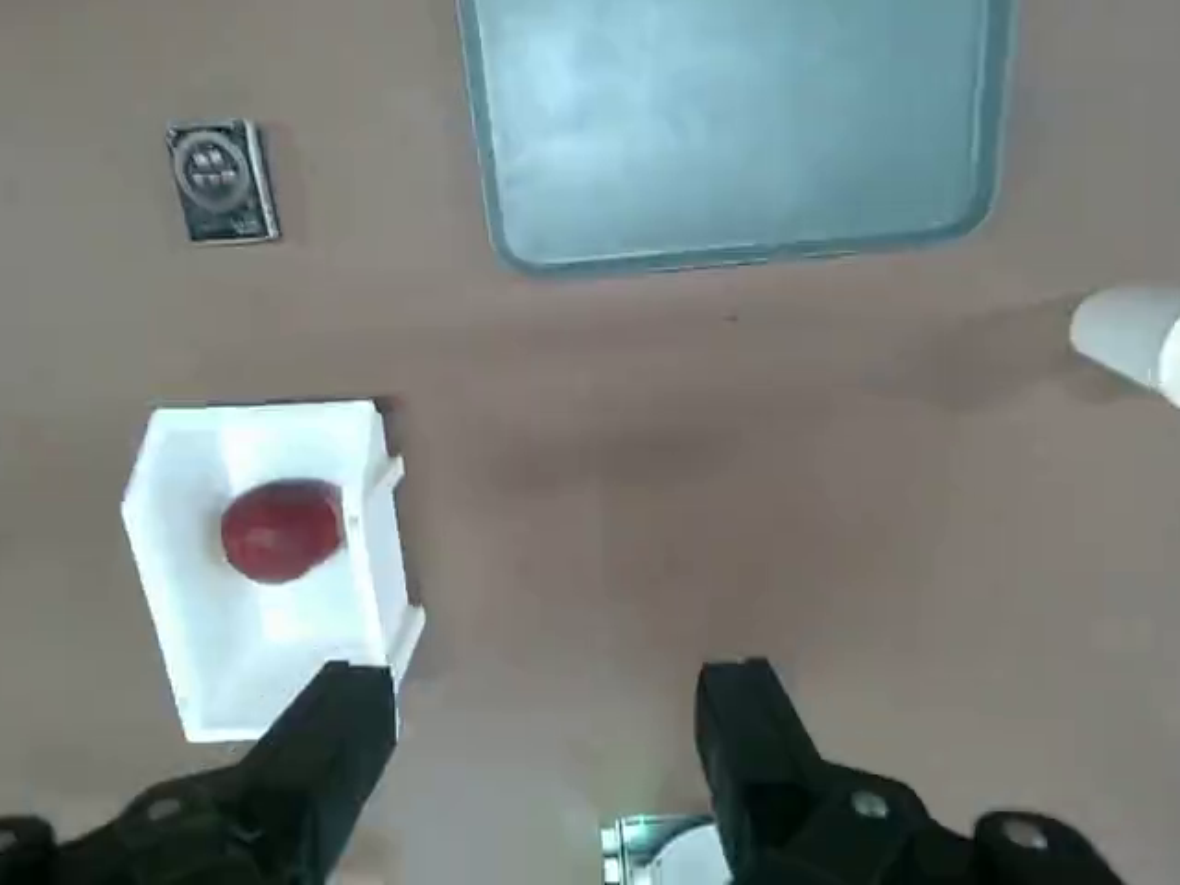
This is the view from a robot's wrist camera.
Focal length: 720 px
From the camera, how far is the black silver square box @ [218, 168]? 466 millimetres.
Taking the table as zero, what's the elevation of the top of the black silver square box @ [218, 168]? 22 millimetres.
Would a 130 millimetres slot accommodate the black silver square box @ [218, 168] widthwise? Yep.
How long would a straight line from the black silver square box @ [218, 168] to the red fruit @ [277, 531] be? 248 millimetres.
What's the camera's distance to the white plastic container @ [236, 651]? 567 millimetres.
